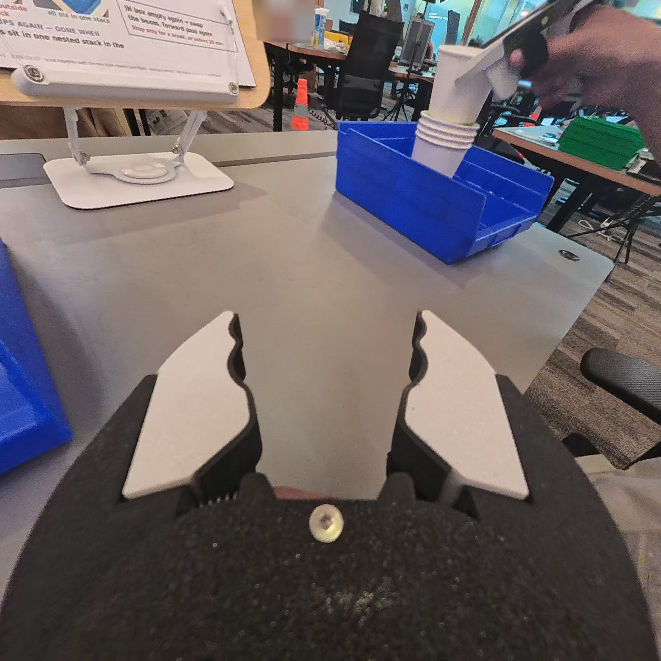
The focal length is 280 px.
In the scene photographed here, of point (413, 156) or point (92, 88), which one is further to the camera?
point (413, 156)

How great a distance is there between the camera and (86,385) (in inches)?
7.96

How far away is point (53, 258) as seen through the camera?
28.3 centimetres

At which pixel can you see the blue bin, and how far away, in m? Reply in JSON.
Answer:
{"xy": [411, 200], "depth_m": 0.396}

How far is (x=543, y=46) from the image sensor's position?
0.991 feet

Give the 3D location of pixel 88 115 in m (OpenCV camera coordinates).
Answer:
(-1.054, -0.937, 1.207)

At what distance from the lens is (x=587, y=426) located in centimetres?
113.9

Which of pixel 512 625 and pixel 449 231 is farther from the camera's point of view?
pixel 449 231

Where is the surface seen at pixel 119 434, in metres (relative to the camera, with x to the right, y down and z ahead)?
(-0.052, 0.026, 0.068)

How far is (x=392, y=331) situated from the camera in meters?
0.291

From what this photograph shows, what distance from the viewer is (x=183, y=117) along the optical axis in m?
1.853

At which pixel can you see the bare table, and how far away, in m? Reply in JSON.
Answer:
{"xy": [304, 250], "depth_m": 0.366}

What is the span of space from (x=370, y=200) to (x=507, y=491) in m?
0.475

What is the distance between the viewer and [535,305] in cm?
36.5

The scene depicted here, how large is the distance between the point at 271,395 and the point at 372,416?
8.2cm

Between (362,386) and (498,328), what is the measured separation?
0.192 meters

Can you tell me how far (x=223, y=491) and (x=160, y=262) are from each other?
0.308m

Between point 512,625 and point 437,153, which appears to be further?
point 437,153

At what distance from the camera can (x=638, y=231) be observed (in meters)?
2.789
